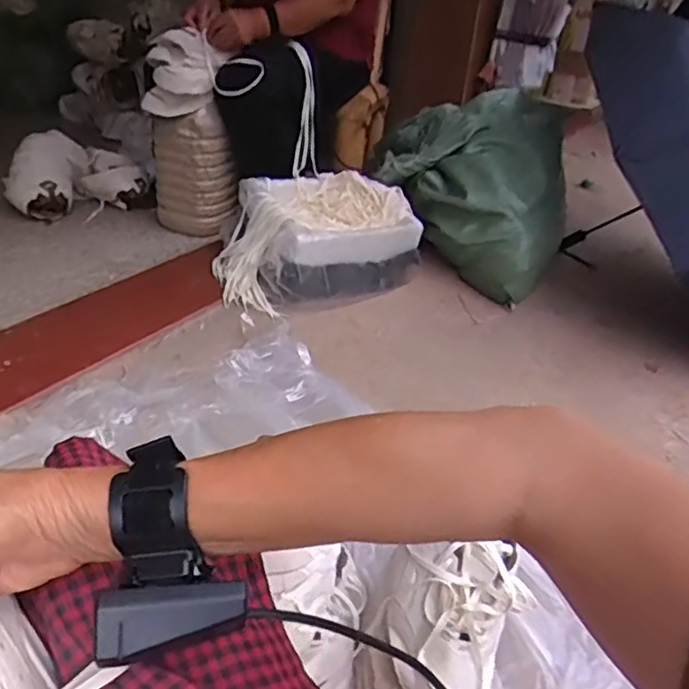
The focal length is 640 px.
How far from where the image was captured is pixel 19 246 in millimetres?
1407

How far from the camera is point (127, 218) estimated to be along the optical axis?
5.086ft

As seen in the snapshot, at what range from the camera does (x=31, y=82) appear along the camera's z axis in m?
2.165

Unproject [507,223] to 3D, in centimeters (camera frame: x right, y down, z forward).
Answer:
(35.2, -26.2, 137.7)

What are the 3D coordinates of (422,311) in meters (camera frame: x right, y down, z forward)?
(0.175, -0.074, 1.417)

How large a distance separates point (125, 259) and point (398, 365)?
2.101 ft

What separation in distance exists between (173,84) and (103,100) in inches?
39.76

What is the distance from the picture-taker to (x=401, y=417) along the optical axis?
0.987 feet

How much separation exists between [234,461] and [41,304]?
107.4cm

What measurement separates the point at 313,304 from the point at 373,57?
27.73 inches

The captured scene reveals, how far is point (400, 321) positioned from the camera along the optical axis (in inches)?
53.95

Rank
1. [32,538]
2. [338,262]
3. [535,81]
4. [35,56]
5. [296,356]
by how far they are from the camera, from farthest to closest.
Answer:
[35,56] > [535,81] > [338,262] > [296,356] > [32,538]

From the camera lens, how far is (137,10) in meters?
2.122

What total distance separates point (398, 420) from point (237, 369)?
2.695 ft

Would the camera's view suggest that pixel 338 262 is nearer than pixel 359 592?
No

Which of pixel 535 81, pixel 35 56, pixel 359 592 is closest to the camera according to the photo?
pixel 359 592

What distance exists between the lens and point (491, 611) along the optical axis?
671 mm

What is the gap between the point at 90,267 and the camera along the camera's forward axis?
1.346 m

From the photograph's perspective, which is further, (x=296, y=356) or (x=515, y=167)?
(x=515, y=167)

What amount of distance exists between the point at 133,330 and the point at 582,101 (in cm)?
213.1

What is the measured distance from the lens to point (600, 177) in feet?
6.597

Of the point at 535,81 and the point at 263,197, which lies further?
the point at 535,81

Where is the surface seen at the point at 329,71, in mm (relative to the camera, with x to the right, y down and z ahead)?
(-34, -603, 1403)
